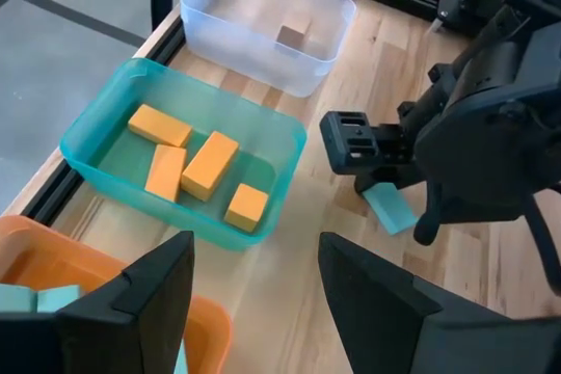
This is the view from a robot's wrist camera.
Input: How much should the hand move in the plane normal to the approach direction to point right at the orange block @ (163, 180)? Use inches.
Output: Move 3.0 inches to the left and 1.8 inches down.
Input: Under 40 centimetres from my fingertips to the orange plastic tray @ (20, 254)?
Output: Yes
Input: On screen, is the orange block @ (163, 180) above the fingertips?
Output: Yes.
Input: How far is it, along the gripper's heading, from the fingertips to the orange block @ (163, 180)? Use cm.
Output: Around 20.6 centimetres forward.
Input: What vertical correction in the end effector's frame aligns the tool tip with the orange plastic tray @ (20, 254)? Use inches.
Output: The gripper should go 3.4 inches down.
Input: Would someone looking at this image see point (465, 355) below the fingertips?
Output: Yes.
